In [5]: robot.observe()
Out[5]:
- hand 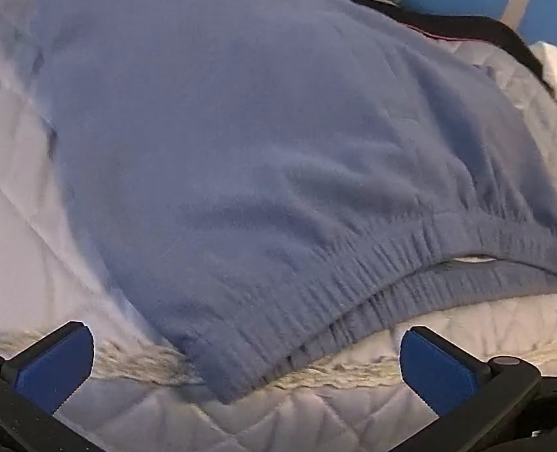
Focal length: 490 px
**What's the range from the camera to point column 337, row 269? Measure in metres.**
0.230

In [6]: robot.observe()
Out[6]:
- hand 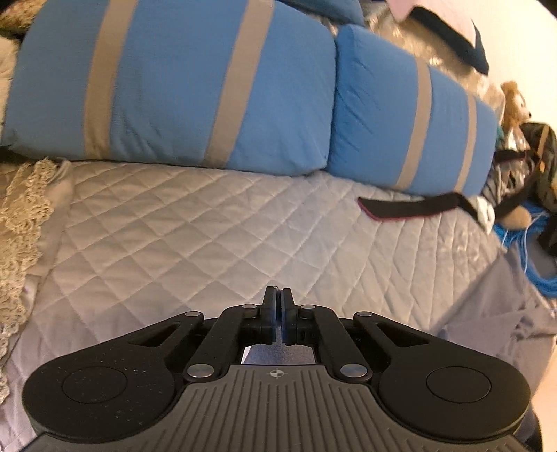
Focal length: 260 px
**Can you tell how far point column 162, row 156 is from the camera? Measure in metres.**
0.364

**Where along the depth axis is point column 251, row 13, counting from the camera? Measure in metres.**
0.293

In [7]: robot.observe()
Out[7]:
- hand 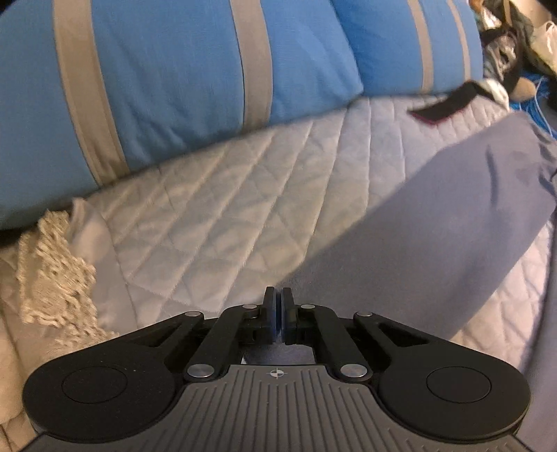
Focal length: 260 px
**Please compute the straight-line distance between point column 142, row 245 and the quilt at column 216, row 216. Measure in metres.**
0.074

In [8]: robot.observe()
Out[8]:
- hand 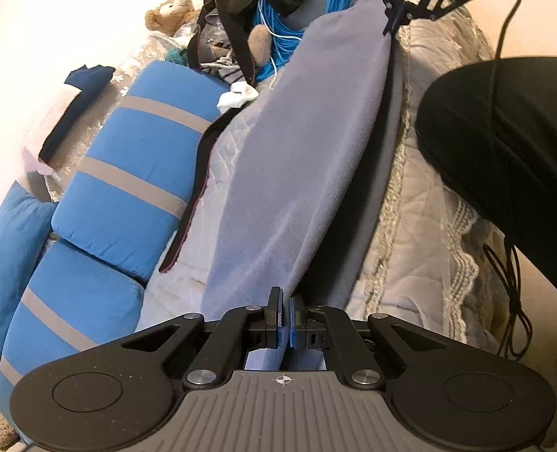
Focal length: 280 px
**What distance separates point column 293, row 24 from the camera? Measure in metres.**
0.586

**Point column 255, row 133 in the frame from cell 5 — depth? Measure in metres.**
0.252

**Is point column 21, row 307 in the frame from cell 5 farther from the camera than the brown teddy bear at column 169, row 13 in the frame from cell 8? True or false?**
false

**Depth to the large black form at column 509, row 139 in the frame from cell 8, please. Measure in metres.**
0.119

